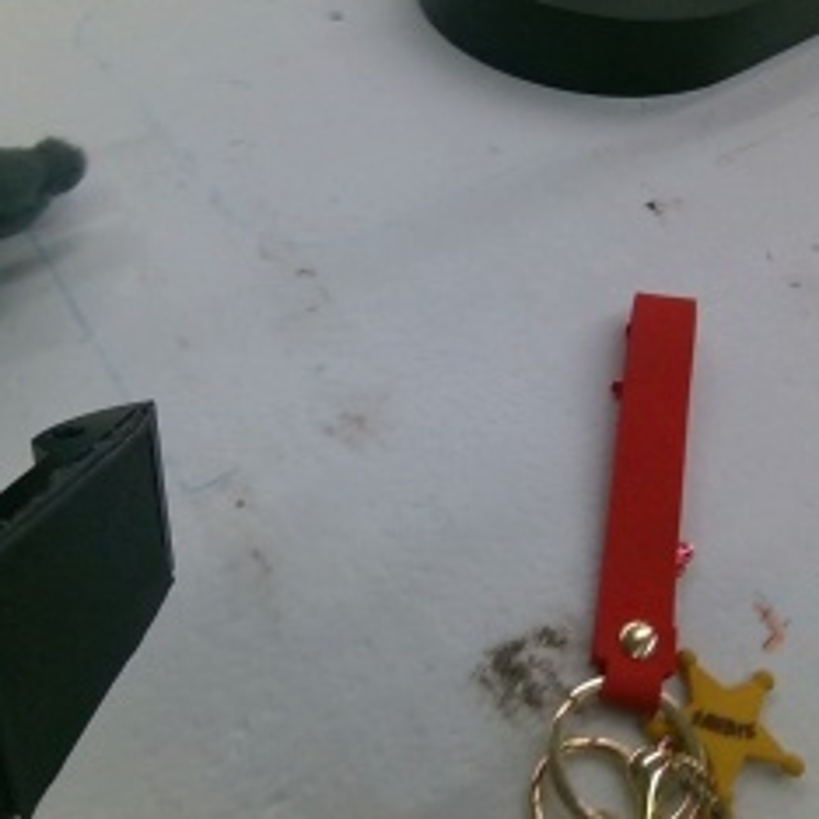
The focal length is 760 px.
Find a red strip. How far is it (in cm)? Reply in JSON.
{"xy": [642, 554], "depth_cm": 17.0}
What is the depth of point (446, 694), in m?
0.157
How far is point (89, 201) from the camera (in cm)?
23.7
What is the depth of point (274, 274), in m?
0.222
